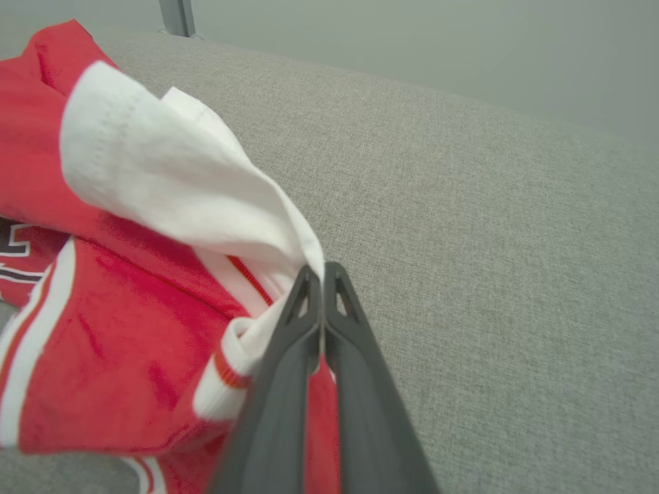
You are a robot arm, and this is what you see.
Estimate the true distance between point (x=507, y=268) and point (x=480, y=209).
Roughly 4.3cm.
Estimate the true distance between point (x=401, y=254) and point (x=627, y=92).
Roughly 58.3cm.
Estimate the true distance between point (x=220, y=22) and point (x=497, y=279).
Roughly 68.6cm.
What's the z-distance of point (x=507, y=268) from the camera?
Roughly 18.5cm.
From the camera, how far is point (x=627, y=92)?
Roughly 51.8cm.
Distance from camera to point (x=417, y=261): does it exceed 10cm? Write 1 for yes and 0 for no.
1
